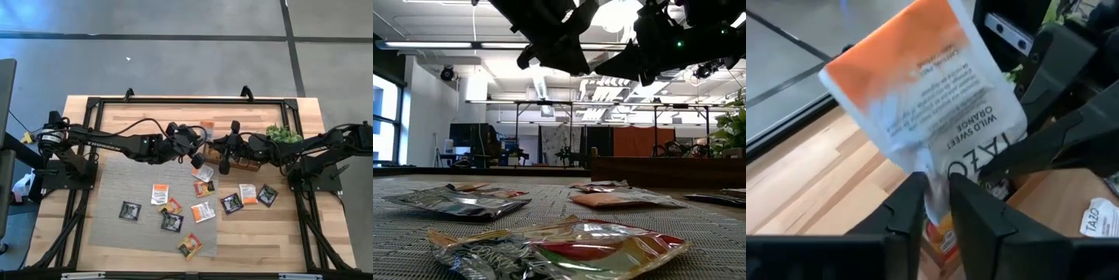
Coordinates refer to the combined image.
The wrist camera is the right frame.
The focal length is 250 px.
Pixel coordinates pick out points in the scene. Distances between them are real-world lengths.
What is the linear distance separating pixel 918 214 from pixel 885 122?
42 mm

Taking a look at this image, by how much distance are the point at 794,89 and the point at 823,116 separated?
5.372 feet

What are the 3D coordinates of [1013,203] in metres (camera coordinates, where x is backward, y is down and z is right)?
(-0.297, 0.074, 0.094)

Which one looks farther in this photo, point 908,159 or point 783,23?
point 783,23

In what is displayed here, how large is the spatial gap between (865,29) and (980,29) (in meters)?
2.584

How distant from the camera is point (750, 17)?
7.879 feet

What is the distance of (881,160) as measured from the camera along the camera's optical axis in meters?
0.358

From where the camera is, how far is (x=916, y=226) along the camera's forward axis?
6.7 cm

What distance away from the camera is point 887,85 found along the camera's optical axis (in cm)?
9.8

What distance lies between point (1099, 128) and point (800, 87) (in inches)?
79.06

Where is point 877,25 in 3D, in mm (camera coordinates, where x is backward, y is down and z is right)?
(-2538, -1161, -570)

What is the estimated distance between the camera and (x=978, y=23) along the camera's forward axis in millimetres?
176

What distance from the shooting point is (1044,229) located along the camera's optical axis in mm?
64

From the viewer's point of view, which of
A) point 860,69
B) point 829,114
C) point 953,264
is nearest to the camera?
point 860,69

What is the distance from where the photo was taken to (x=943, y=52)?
10.4cm

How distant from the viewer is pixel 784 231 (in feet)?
0.917

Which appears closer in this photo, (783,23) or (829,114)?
(829,114)
